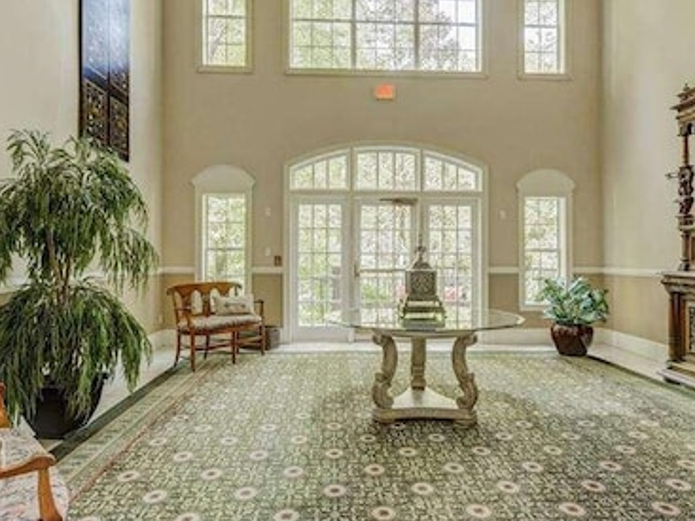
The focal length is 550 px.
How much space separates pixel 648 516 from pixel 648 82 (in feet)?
17.2

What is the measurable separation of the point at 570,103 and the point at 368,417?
17.6ft

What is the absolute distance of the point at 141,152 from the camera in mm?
6271

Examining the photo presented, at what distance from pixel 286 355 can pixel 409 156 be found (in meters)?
3.02

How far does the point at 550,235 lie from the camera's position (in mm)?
7206

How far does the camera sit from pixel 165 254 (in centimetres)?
698

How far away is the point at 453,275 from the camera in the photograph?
23.6 ft

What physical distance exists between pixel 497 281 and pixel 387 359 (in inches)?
150

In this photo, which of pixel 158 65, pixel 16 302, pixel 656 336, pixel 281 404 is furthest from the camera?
pixel 158 65

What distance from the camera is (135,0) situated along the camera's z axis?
20.0 feet

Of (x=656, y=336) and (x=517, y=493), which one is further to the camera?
(x=656, y=336)

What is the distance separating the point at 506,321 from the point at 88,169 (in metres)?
2.97

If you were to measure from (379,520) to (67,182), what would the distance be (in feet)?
8.06

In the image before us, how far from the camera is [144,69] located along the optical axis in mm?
6410

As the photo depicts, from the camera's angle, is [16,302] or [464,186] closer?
[16,302]

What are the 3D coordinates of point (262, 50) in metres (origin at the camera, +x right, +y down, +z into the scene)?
(-1.08, -2.69, 7.02)

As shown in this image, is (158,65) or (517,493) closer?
(517,493)

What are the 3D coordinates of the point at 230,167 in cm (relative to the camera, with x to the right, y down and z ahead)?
(-148, -118, 701)

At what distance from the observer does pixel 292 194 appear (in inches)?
279

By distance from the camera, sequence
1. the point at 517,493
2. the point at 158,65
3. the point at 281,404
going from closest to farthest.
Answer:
the point at 517,493 < the point at 281,404 < the point at 158,65

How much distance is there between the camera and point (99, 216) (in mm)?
3202

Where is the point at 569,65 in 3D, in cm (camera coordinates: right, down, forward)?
(294, -258, 714)

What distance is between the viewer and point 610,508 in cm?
246
